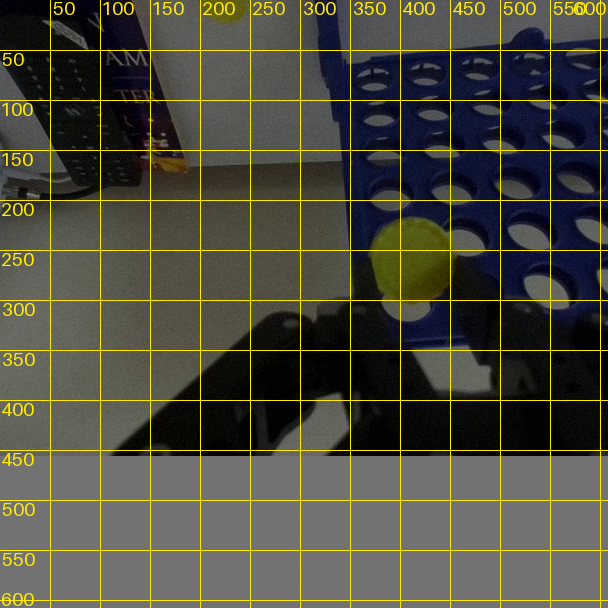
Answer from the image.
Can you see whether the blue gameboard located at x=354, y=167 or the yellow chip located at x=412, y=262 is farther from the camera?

The blue gameboard

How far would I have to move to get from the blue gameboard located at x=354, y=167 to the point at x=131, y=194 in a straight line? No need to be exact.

13 inches

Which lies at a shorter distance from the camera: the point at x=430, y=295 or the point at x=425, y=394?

The point at x=425, y=394

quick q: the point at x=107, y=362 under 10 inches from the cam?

No

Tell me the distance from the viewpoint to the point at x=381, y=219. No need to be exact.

10 inches

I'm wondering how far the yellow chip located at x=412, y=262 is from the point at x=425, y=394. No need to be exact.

3 inches

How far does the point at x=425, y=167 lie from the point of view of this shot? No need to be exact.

10 inches

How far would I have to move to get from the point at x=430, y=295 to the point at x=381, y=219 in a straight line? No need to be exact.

3 inches

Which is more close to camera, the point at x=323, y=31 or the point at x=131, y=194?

The point at x=323, y=31

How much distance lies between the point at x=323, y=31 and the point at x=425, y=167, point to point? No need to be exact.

5 inches

